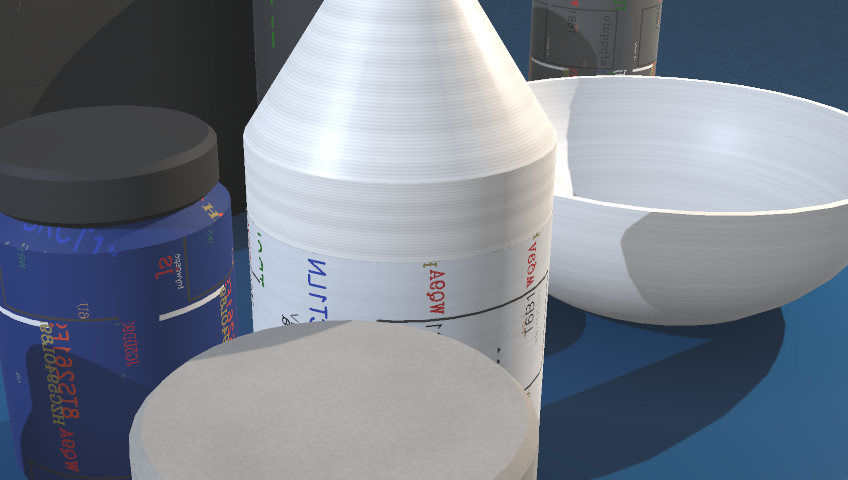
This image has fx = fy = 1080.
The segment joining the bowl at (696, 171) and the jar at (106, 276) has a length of 11.9 inches.
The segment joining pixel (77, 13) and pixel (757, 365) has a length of 11.0 inches.
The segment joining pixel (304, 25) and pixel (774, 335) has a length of 8.5 inches.
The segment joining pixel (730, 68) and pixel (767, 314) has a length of 122.7 inches.
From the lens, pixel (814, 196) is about 17.7 inches away.
